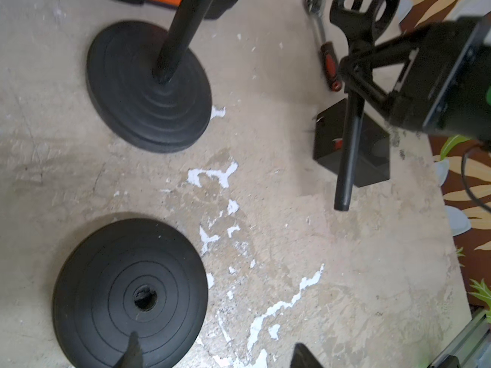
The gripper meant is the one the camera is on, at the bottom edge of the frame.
[request] What forward advance puts the fingertips level with the pole at 348,151?
[reply] The forward offset of the pole at 348,151 from the gripper's fingertips along the gripper's pointing direction is 19.7 cm.
[request] Tell me how the hand must move, in its own frame, to be at the small black box at 374,151.
[reply] The gripper-frame move from the fingertips to the small black box at 374,151 is 19.9 cm right, 1.2 cm up and 26.6 cm forward.
[request] Work out whether, in its camera frame, the gripper shifts up or down to point straight at the pole at 348,151.
[reply] To point right at the pole at 348,151, the image-frame shift for the gripper is up.
[request] To get my fingers lined up with the pole at 348,151, which way and how far do I move sideways?
[reply] The sideways correction needed to align the end effector with the pole at 348,151 is 13.1 cm right.
